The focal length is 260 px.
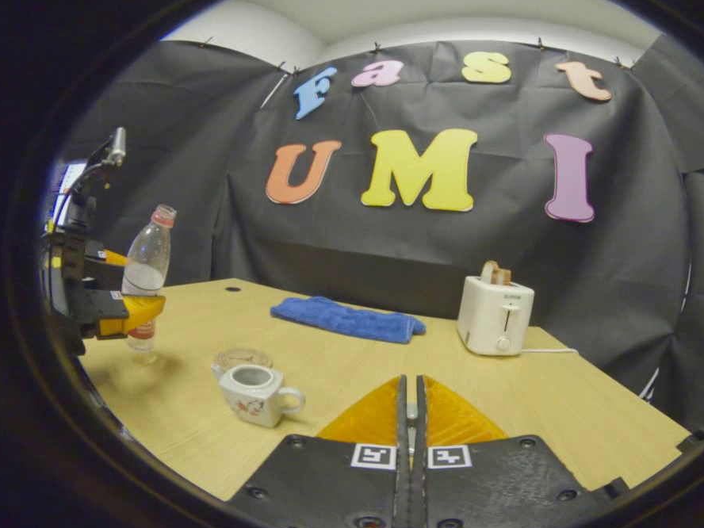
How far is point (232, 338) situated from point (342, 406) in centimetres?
27.8

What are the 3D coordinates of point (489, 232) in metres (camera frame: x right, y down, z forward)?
(0.372, -0.100, 0.619)

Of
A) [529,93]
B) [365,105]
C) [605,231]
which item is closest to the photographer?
[605,231]

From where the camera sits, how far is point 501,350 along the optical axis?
425mm

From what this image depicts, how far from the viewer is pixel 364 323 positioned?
0.58 m

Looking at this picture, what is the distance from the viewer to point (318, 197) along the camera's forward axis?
0.89 metres

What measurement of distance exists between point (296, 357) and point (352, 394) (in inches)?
5.54

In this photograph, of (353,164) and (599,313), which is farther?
(353,164)

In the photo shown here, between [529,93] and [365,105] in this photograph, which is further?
[365,105]

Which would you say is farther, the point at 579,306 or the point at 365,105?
the point at 365,105

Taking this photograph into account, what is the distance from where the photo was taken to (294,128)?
1.01 meters

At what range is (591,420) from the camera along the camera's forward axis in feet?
0.51

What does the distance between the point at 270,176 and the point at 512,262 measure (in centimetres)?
98.7

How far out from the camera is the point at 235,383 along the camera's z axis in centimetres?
21.3

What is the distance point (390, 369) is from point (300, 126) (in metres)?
1.13

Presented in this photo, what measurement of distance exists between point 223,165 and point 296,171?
0.41m

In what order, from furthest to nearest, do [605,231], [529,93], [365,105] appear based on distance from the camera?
[365,105] → [529,93] → [605,231]

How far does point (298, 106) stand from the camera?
3.348ft

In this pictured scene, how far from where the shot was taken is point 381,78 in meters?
0.82

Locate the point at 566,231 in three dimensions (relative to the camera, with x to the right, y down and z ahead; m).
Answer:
(0.573, -0.104, 0.506)

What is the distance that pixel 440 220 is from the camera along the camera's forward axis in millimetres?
692

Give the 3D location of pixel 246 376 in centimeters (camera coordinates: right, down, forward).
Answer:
(-12.5, 13.7, 24.1)

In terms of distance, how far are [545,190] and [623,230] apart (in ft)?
0.95
